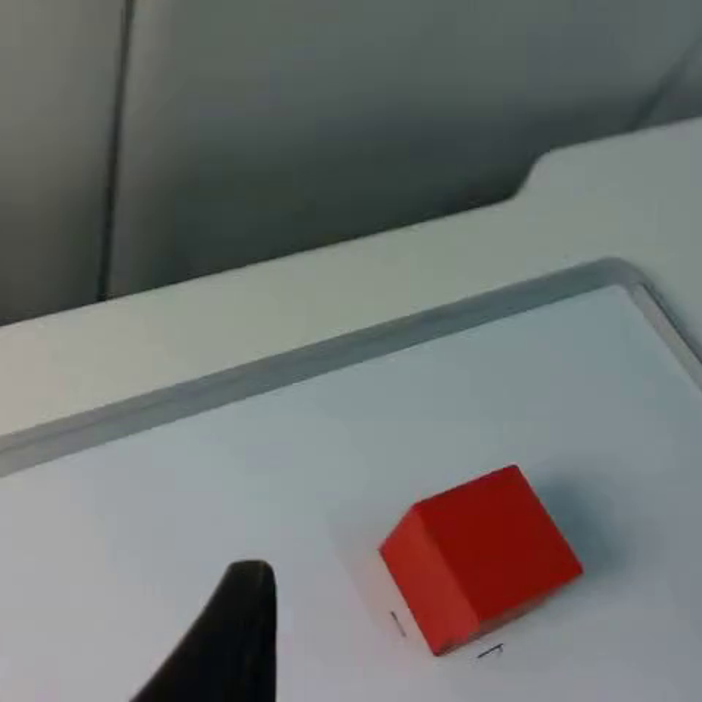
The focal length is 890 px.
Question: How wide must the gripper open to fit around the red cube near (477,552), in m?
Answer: About 0.068 m.

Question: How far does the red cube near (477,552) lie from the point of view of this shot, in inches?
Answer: About 13.6 in.

